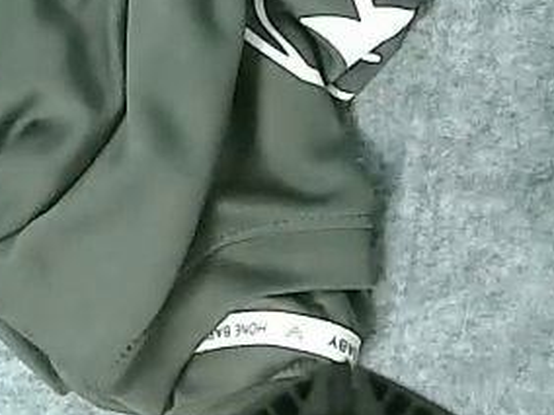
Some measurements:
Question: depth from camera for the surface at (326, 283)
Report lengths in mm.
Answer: 257 mm

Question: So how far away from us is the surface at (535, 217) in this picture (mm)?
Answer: 256 mm

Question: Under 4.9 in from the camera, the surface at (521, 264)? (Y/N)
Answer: N

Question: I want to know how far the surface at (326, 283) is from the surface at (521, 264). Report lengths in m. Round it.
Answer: 0.06 m

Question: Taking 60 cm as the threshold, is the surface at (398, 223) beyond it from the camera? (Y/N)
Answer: N

